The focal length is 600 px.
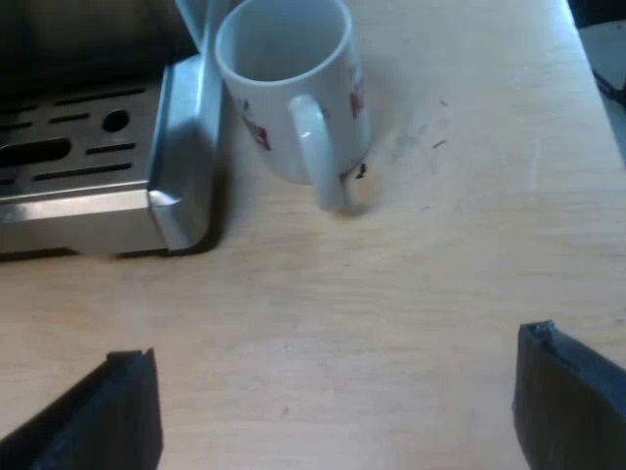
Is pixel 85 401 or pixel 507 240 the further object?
pixel 507 240

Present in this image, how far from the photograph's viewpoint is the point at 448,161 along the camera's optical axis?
39.9cm

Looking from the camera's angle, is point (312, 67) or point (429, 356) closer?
point (429, 356)

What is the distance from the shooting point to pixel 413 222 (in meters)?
0.379

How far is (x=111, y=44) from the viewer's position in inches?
16.14

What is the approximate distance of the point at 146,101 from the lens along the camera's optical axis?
395 millimetres

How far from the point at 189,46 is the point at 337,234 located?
167 mm

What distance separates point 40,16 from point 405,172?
0.846ft

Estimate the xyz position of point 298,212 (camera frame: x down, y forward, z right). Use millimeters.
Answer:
(-22, 399, -15)

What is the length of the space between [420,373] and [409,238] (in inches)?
3.43

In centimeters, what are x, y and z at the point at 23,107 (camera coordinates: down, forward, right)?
(-9.6, 41.7, -20.6)

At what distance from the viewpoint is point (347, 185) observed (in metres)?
0.403

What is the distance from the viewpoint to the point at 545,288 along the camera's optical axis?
1.121 ft

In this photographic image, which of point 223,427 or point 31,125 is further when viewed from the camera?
point 31,125

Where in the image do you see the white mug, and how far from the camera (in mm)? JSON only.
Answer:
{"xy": [289, 88], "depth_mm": 333}

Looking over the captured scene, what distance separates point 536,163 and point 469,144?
0.045 m

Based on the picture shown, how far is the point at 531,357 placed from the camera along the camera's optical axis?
9.8cm

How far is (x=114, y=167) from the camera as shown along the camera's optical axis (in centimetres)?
37.2
